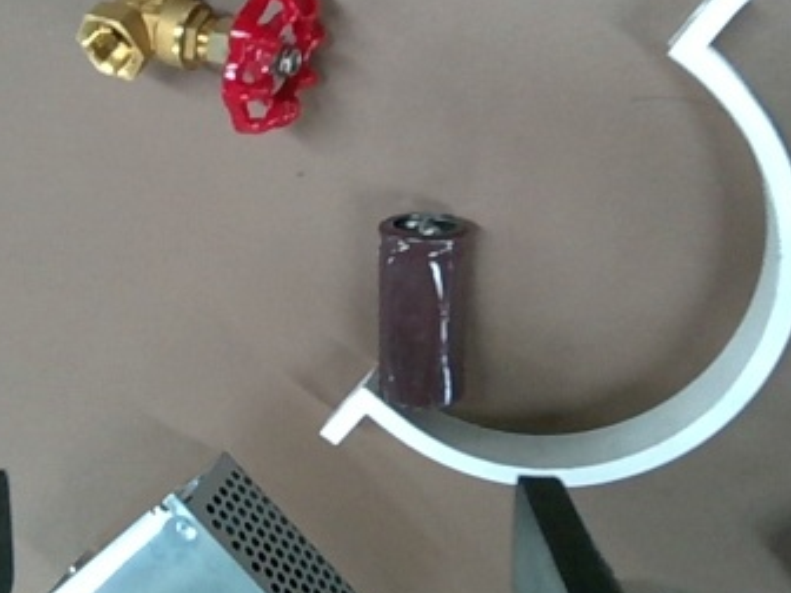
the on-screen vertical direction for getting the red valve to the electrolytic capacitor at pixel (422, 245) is down
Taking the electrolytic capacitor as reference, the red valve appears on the left side in the photo.
